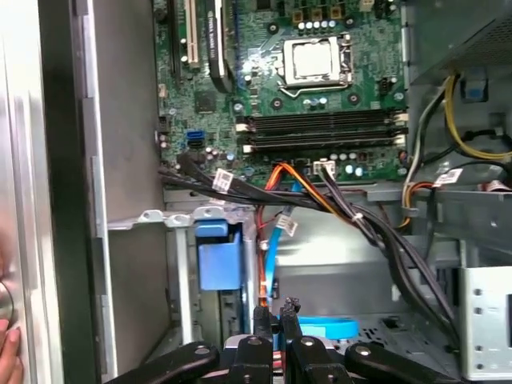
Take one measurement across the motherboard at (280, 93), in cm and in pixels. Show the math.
Real size ≈ 24.2 cm
Edges: (158, 93), (405, 93)
Apparent size = 405 - 158 = 247 px
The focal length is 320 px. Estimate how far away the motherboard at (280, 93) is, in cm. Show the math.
Depth = focal length × real size / apparent size = 320 × 24.2 / 247 = 31.4 cm
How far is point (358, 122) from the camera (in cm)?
30.2
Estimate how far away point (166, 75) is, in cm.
31.8
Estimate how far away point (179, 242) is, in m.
0.182
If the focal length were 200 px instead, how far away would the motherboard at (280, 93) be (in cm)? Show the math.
Depth = focal length × real size / apparent size = 200 × 24.2 / 247 = 19.6 cm
